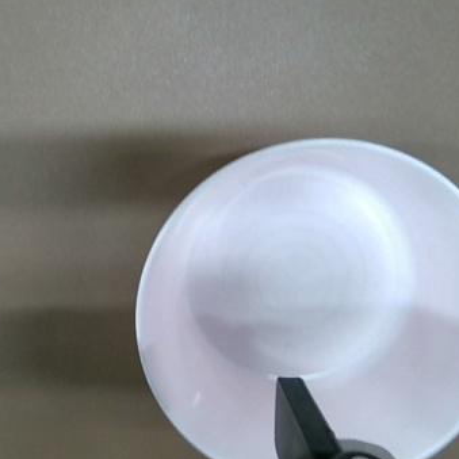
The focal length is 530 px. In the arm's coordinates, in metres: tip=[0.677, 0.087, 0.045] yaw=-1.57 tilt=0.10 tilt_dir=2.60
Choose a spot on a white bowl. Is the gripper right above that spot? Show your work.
White bowl: pixel (328, 263)
Spot straight below the gripper: (138, 312)
Gap right in the picture ≈ 0.077 m
Gap up in the picture ≈ 0.022 m
Picture right, in the arm's axes = (cos(yaw), sin(yaw)) = (cos(-1.57), sin(-1.57)) = (0.001, -1.000)
Picture up, in the arm's axes = (-sin(yaw), cos(yaw)) = (1.000, 0.001)
Move = gap right × picture right + gap up × picture up = 0.077 × (0.001, -1.000) + 0.022 × (1.000, 0.001) = (0.022, -0.077) m
New position = tip + move = (0.677, 0.087) + (0.022, -0.077) = (0.699, 0.010) m
Length of the move = √(0.022² + (-0.077)²) = 0.080 m
Lined up (within 0.02 m)? 0.080 ≥ 0.02, so no
